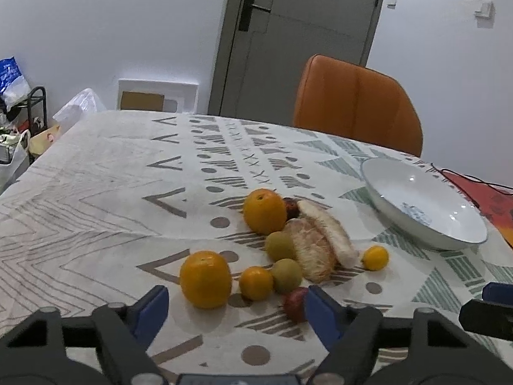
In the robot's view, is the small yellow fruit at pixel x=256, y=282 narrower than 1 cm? No.
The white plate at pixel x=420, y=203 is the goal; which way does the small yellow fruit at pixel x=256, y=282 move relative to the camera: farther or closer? farther
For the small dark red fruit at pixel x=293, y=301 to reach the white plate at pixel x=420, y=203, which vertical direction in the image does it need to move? up
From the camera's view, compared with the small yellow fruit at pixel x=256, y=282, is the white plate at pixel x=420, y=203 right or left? right
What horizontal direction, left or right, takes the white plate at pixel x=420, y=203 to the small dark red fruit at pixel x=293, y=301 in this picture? left
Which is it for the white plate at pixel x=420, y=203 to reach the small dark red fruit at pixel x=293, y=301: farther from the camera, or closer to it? closer
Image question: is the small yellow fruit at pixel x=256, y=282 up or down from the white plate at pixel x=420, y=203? down
